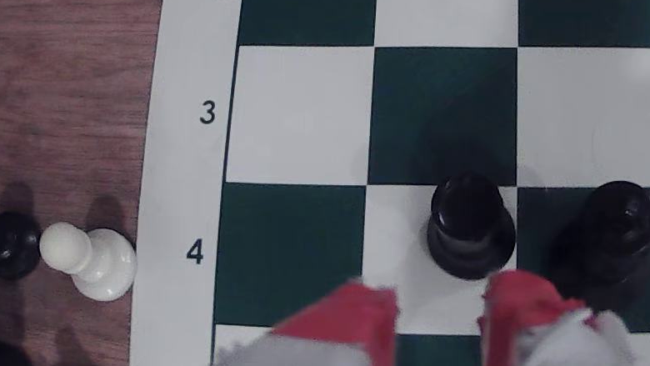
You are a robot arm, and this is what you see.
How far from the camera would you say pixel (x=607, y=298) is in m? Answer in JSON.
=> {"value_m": 0.236}
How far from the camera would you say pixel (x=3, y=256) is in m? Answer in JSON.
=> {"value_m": 0.257}
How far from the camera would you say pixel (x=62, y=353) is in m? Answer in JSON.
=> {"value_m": 0.258}
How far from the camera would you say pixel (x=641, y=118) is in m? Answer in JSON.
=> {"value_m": 0.247}
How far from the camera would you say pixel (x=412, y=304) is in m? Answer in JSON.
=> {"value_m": 0.245}
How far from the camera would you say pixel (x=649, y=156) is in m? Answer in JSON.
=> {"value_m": 0.244}
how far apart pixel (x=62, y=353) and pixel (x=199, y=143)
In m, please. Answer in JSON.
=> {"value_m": 0.067}
